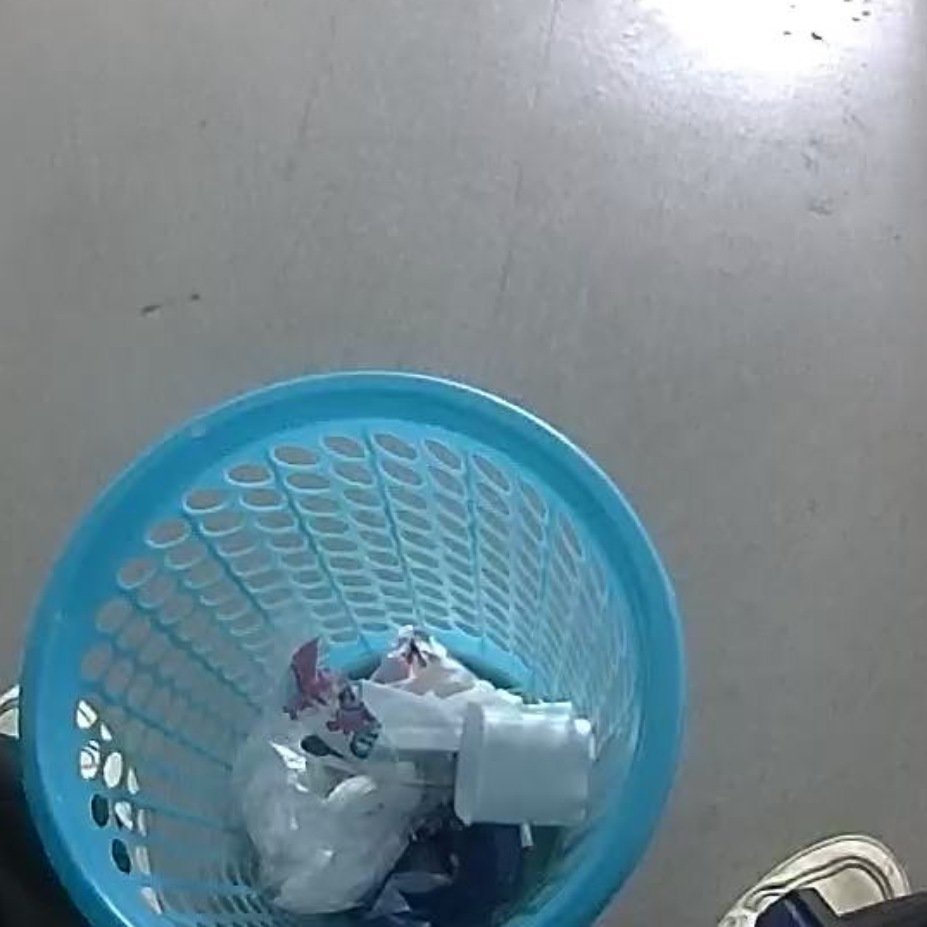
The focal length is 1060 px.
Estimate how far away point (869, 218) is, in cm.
69.7
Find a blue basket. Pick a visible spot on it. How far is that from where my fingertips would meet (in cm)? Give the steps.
Where the fingertips would meet: pixel (331, 906), depth ≈ 12.9 cm
Blue basket: pixel (344, 511), depth ≈ 52.8 cm
Ahead = object depth - fingertip depth = 52.8 - 12.9 = 39.9 cm
Right of the fingertips ≈ 1.0 cm
Down from the fingertips ≈ -8.7 cm
Distance = sqrt(ahead^2 + right^2 + down^2) = sqrt(39.9^2 + 1.0^2 + (-8.7)^2) = 40.8 cm
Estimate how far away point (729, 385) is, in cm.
67.7
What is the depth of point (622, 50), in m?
0.805
